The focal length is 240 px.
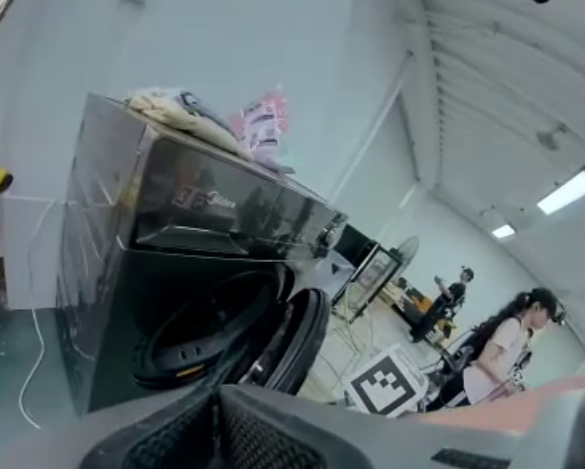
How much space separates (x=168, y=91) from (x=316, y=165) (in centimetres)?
156.3

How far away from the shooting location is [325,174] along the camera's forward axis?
2.04 metres

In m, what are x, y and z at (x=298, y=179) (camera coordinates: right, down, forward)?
(0.053, -0.393, 1.776)

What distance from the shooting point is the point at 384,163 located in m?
3.32

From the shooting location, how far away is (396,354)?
0.25 m

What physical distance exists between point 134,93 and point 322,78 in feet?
4.19

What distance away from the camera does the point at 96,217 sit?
28.7 centimetres

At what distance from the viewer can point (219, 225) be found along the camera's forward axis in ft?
1.04

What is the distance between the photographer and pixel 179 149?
226mm

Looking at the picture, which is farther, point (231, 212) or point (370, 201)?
point (370, 201)

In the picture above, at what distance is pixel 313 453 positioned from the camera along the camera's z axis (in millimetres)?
50

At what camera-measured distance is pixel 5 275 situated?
41.7cm

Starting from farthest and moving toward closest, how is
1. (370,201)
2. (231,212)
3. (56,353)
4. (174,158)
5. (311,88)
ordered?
(370,201) > (311,88) > (56,353) > (231,212) > (174,158)

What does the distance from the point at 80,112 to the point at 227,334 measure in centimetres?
90.3

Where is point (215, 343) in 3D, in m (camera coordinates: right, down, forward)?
(-0.218, 0.332, 0.652)

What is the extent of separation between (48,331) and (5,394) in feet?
0.94

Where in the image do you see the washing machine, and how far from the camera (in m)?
[163,246], 0.267 m

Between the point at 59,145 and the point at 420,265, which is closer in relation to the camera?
the point at 59,145
